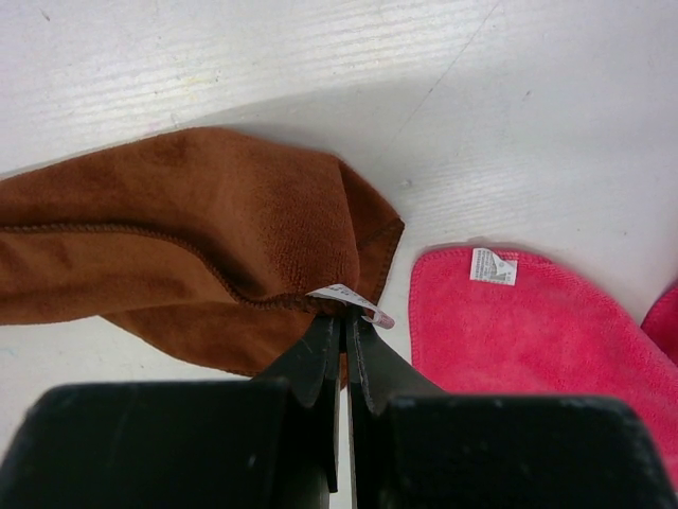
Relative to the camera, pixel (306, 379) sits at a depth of 81 millimeters.
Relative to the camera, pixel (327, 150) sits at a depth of 230 millimeters.
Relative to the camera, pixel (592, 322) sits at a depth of 243 millimeters.
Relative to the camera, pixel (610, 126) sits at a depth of 212 millimeters.
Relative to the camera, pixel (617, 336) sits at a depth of 238 millimeters.
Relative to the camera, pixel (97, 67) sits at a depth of 222 millimeters.
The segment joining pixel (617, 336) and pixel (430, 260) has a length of 116 millimeters.
